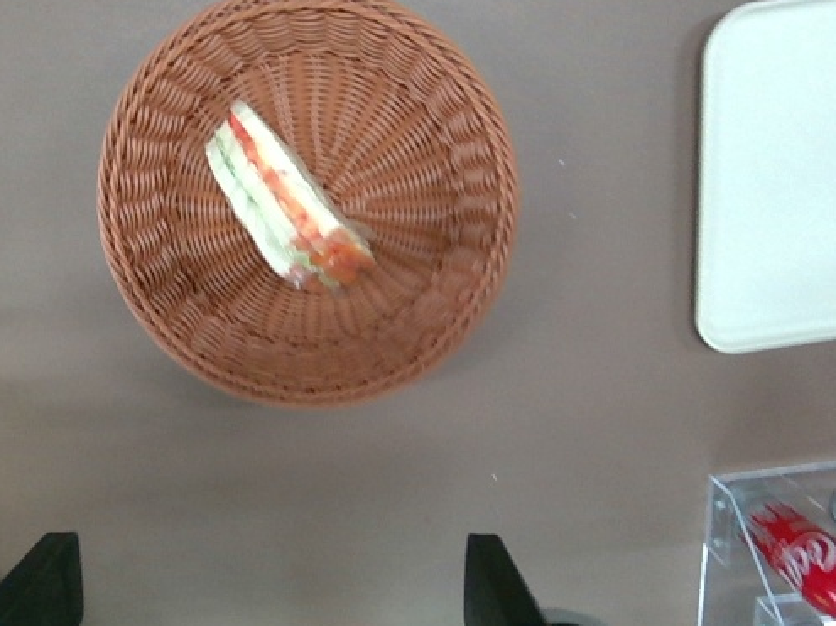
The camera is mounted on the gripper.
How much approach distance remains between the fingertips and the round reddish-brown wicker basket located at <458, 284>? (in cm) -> The round reddish-brown wicker basket located at <458, 284> is 33.7 cm ahead.
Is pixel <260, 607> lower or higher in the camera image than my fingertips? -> Pixel <260, 607> is lower in the camera image.
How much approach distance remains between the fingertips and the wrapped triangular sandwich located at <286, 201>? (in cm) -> The wrapped triangular sandwich located at <286, 201> is 26.0 cm ahead.
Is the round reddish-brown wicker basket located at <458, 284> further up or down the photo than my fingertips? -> In the photo, the round reddish-brown wicker basket located at <458, 284> appears further up.
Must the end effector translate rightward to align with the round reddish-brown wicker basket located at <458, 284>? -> yes
